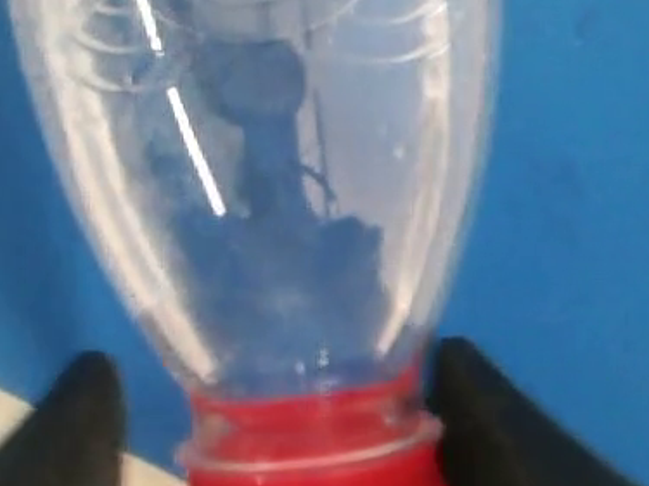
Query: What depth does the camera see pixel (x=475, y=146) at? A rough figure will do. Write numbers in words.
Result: Six inches.
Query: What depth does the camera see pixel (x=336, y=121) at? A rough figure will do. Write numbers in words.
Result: Five inches.
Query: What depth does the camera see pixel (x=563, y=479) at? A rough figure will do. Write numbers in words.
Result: Three inches.
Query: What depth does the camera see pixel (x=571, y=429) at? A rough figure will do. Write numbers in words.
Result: Six inches.
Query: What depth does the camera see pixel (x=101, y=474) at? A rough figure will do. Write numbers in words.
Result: Four inches.
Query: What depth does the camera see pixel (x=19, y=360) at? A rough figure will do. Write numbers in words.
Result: Five inches.
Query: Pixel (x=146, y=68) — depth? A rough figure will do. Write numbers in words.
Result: Five inches.
